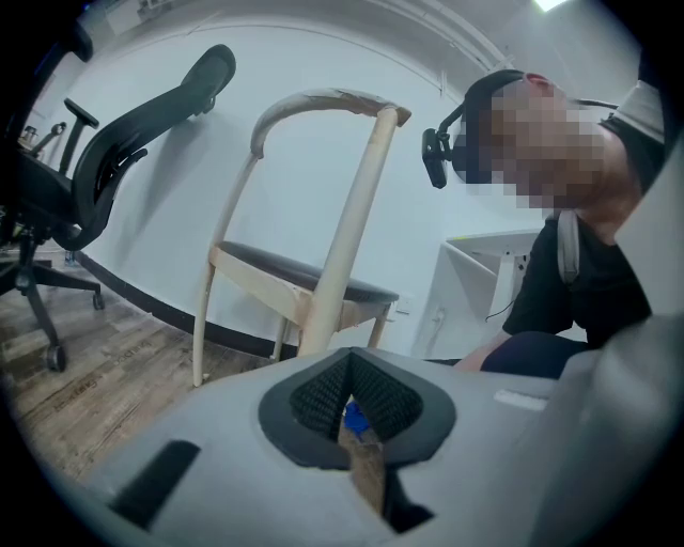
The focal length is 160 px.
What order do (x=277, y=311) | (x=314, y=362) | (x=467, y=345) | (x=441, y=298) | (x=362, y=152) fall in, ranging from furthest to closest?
(x=467, y=345) → (x=441, y=298) → (x=362, y=152) → (x=277, y=311) → (x=314, y=362)

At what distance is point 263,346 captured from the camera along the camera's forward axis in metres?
0.58

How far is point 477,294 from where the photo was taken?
929 mm

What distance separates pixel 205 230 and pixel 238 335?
1.448ft

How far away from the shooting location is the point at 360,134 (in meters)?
0.66

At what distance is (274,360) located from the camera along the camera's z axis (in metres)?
0.56

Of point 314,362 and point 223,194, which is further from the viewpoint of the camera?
point 223,194

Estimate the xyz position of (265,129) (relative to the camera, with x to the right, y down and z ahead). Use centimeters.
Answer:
(-15.7, -28.0, 23.5)

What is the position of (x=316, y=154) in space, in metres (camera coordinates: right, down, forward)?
(-0.126, -0.517, 0.608)

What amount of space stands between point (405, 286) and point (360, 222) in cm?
66.5

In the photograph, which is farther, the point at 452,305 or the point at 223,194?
the point at 452,305

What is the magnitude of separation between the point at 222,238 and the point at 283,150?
51.1cm

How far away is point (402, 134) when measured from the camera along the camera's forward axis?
28.30 inches

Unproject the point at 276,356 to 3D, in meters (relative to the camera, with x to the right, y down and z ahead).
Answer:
(-0.278, 0.337, 0.575)

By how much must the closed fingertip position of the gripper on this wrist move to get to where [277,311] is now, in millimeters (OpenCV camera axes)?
(-88, -8, 68)

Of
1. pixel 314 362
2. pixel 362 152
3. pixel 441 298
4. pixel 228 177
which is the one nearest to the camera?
pixel 314 362

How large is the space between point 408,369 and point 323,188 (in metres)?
0.69

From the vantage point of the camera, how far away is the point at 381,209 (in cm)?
70.0

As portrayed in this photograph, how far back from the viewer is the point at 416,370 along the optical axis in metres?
0.07

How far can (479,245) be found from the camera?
62.7cm

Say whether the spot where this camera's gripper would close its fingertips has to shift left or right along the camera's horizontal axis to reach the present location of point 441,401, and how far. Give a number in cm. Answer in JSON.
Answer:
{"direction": "right", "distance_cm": 3.0}

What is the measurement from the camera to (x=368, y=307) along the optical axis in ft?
0.77

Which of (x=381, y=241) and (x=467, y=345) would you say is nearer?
(x=381, y=241)

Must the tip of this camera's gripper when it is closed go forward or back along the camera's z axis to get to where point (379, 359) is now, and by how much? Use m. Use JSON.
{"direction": "back", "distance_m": 0.019}

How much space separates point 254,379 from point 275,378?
1.0 cm

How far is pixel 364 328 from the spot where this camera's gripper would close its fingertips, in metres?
0.63

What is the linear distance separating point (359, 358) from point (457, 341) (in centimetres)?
116.3
